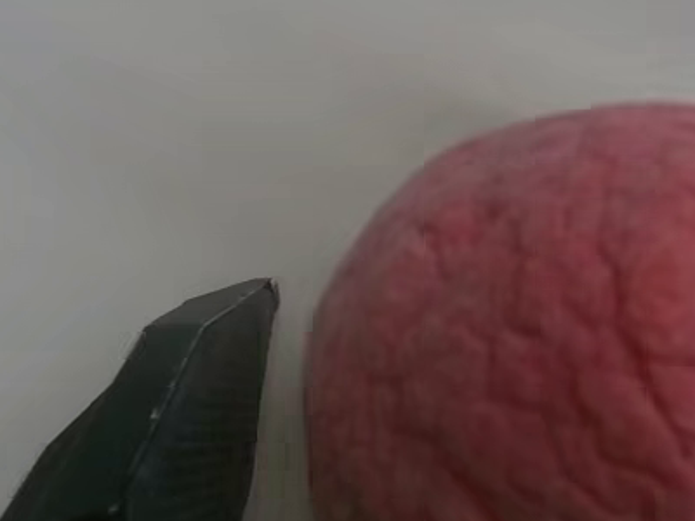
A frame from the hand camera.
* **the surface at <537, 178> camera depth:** 63 mm
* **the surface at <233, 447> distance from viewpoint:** 80 mm
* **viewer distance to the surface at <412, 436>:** 61 mm
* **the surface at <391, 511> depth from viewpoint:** 62 mm
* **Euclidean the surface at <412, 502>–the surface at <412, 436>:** 6 mm
